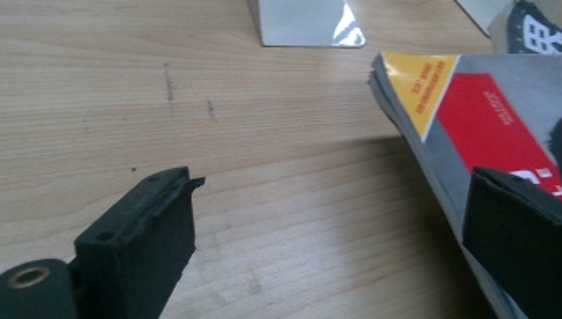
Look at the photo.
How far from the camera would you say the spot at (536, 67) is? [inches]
~7.8 inches
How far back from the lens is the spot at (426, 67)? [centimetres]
~17.5 centimetres
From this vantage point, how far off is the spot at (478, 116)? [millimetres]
~164 millimetres
